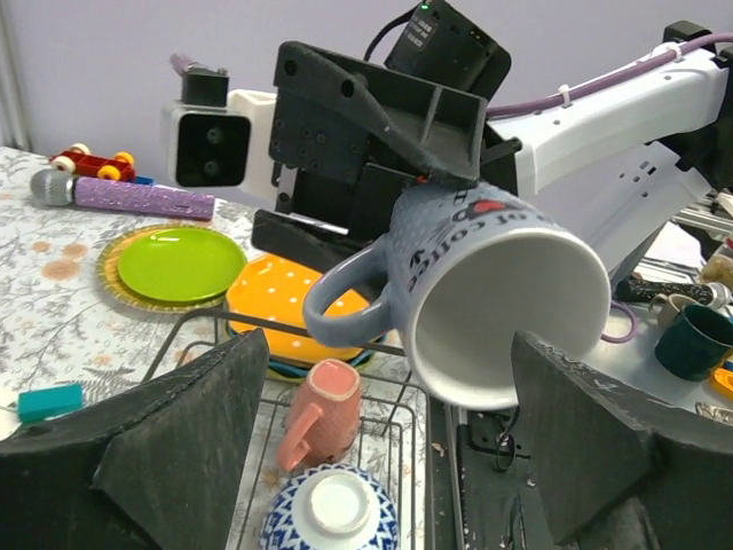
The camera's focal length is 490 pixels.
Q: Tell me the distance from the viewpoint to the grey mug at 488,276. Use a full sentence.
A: Looking through the camera, the grey mug at 488,276 is about 16.6 cm away.
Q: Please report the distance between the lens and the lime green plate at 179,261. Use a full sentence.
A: The depth at the lime green plate at 179,261 is 65.1 cm.
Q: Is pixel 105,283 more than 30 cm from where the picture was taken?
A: Yes.
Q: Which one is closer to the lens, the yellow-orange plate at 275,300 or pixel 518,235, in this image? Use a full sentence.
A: The nearer to the camera, of the yellow-orange plate at 275,300 and pixel 518,235, is pixel 518,235.
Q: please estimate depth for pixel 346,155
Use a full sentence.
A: In camera coordinates, pixel 346,155 has a depth of 25.3 cm.
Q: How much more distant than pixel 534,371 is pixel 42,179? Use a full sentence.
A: Along the optical axis, pixel 42,179 lies beyond pixel 534,371 by 57.0 cm.
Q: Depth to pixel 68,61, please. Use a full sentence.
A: From the look of it, pixel 68,61 is 75.2 cm from the camera.
